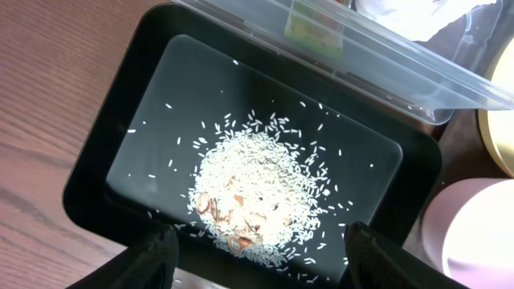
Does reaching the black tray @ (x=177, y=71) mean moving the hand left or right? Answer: left
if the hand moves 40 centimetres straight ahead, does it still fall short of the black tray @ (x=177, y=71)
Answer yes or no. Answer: no
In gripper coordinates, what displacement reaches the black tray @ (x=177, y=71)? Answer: left by 7.2 centimetres / up by 2.9 centimetres / forward by 16.6 centimetres
